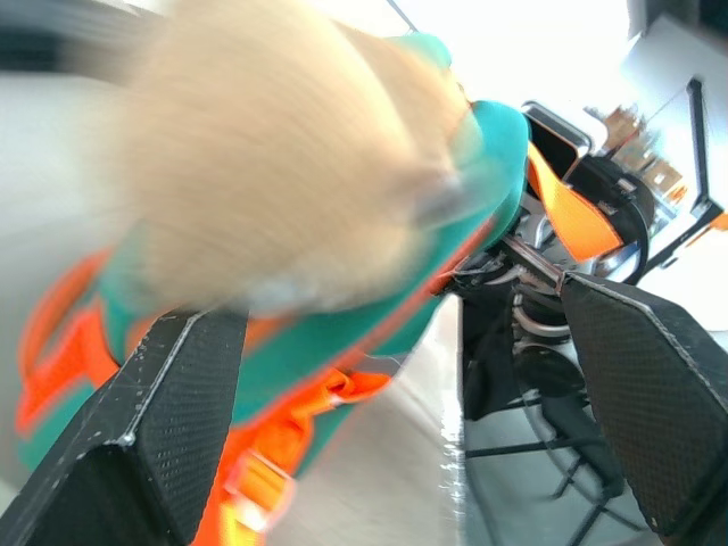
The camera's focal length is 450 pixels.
> is the camera less than 50 mm away from the point at (256,239)
Answer yes or no.
No.
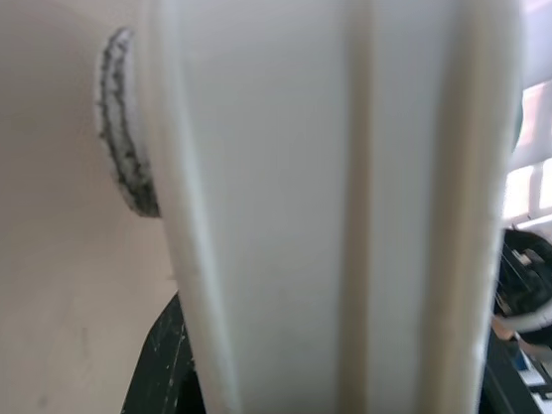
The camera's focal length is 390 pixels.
> is the camera less than 100 mm away from the point at (342,197)
Answer yes or no.
Yes.
